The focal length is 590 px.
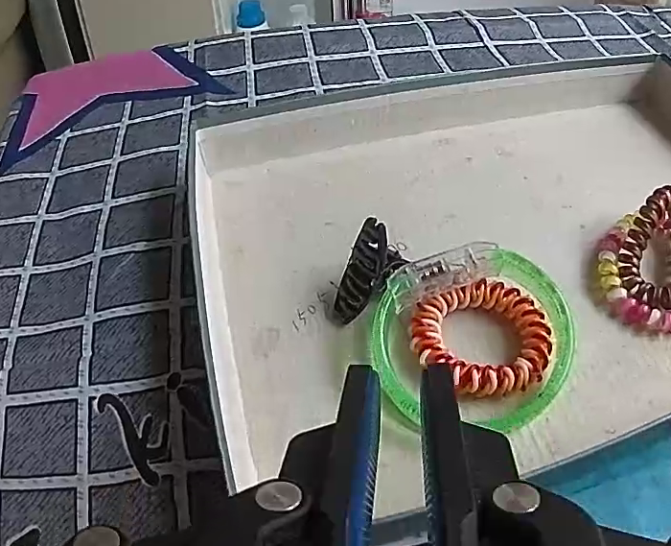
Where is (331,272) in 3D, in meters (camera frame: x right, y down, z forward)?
(-0.002, 0.000, 0.260)

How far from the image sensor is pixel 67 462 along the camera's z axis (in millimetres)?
212

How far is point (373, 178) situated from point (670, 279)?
15.5 cm

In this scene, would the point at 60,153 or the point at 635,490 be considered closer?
the point at 635,490

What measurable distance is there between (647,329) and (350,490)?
7.49 inches

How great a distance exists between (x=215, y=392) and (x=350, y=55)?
28.0 cm

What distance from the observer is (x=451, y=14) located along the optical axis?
0.423 metres

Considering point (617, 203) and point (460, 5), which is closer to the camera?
point (617, 203)

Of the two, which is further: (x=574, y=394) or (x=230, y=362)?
(x=230, y=362)

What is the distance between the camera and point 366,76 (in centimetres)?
37.4

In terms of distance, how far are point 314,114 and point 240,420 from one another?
0.538 feet

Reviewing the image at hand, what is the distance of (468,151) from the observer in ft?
1.014

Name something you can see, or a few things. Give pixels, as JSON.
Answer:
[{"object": "green bangle", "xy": [545, 284]}, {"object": "orange spiral tie", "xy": [483, 332]}, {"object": "brown spiral tie", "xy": [660, 246]}]

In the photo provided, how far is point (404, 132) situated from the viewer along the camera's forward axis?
1.043 ft

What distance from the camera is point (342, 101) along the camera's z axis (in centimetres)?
29.9

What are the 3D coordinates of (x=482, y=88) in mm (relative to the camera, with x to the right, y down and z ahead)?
(81, -103, 311)

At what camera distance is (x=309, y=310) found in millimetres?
248

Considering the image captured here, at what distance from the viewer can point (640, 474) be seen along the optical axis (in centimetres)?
18.7
